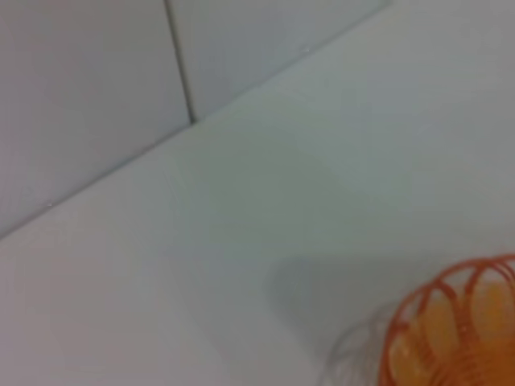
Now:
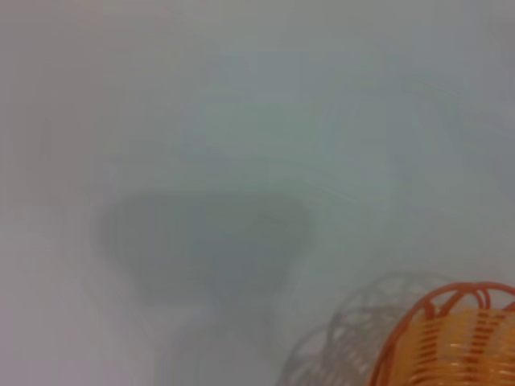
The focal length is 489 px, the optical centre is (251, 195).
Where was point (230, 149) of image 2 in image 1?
[433, 208]
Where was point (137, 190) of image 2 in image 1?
[362, 259]
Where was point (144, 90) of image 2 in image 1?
[344, 172]
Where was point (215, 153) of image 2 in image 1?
[420, 214]
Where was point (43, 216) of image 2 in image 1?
[296, 292]
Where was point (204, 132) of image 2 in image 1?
[405, 197]
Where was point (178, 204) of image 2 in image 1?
[401, 266]
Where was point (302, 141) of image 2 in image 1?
[501, 188]
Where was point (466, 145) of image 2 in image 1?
out of view
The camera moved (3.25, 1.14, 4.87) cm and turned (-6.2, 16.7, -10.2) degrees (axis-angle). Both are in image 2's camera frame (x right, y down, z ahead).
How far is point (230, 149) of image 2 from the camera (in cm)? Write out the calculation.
Same point in image 1: (433, 208)
Lens distortion: small
Without the rotation = (433, 208) rotated by (6.2, -16.7, 10.2) degrees = (283, 174)
Disparity in x = 283 - 230 = 53 px
Pixels from centre = 283 - 251 = 32 px
Depth = (focal length · move right - pixels from centre · move ahead) / disparity = (489 · 3.25 - 32 · 4.87) / 53 = (1589.25 - 155.84) / 53 = 1433.41 / 53 = 27.0 cm
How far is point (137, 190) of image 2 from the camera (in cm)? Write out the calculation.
Same point in image 1: (362, 259)
Lens distortion: small
Without the rotation = (362, 259) rotated by (6.2, -16.7, 10.2) degrees = (210, 210)
Disparity in x = 210 - 137 = 73 px
Pixels from centre = 210 - 251 = -41 px
Depth = (focal length · move right - pixels from centre · move ahead) / disparity = (489 · 3.25 - (-41) · 4.87) / 73 = (1589.25 - (-199.67)) / 73 = 1788.92 / 73 = 24.5 cm
